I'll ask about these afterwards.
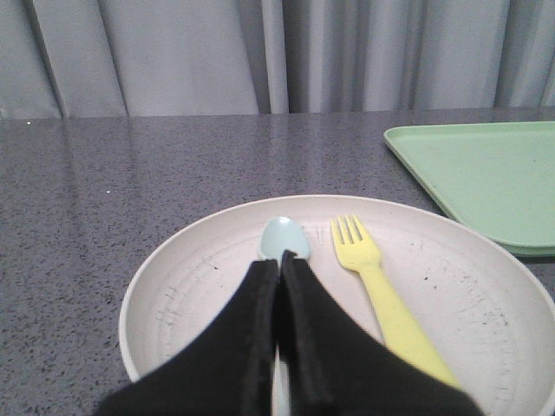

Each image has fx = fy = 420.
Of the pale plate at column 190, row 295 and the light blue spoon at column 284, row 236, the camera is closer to the pale plate.
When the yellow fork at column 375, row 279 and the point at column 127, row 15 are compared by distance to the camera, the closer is the yellow fork at column 375, row 279.
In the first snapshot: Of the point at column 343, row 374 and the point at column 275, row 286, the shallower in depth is the point at column 343, row 374.
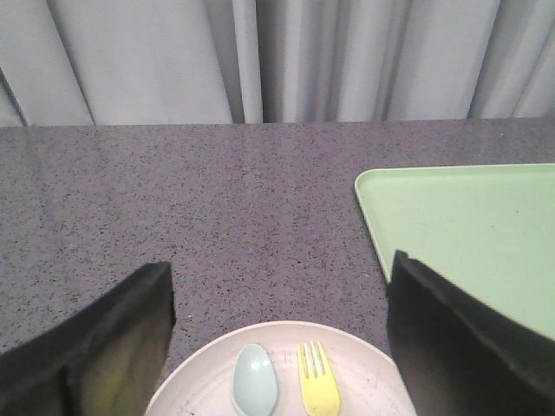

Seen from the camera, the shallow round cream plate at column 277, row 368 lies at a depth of 32 centimeters.
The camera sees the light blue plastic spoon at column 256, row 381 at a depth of 31 centimeters.
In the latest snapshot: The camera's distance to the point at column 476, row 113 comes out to 64 centimeters.
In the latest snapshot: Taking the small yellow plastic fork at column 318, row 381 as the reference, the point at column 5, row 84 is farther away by 26 centimeters.
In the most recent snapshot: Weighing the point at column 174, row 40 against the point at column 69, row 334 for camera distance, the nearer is the point at column 69, row 334.
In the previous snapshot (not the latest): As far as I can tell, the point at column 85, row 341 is 22 centimeters from the camera.
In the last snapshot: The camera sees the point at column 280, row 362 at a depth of 33 centimeters.
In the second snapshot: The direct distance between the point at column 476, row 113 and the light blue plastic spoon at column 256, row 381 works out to 52 centimeters.
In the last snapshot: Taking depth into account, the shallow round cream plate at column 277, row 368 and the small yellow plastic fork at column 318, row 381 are 3 centimeters apart.
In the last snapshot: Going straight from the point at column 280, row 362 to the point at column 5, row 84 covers 51 centimeters.
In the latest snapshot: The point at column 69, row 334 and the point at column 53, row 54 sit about 56 centimeters from each other.
